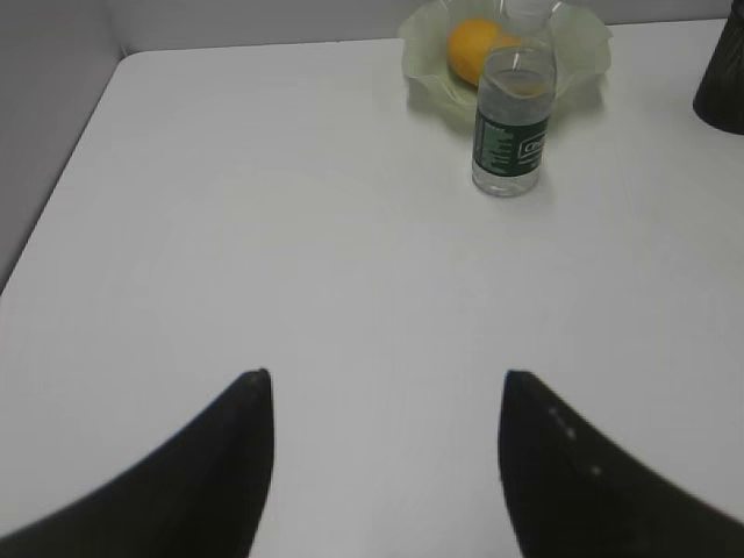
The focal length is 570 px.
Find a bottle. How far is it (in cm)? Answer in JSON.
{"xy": [517, 78], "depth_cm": 42.5}
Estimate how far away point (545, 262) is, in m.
0.451
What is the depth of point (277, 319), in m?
0.427
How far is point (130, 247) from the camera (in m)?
0.485
